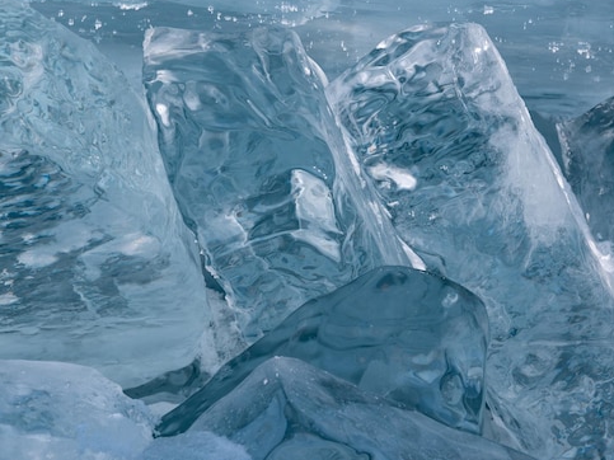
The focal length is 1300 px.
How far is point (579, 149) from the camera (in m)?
3.24
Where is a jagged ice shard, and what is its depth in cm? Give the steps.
Position in the image: (261, 169)
Opposite edges: (195, 32), (319, 294)
Span in the image = sqrt((319 - 195)**2 + (294 - 32)**2) = 290 px
True span ~ 57.7 cm
Depth = focal length * true span / span in the image = 1300 * 57.7 / 290 = 258.7 cm
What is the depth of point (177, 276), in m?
2.71
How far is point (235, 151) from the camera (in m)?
2.58
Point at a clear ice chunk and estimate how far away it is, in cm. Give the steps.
Position in the image: (378, 346)
Opposite edges: (164, 417), (487, 336)
Span in the image = sqrt((487 - 164)**2 + (417 - 336)**2) = 333 px
True span ~ 57.2 cm
Depth = focal length * true span / span in the image = 1300 * 57.2 / 333 = 223.3 cm
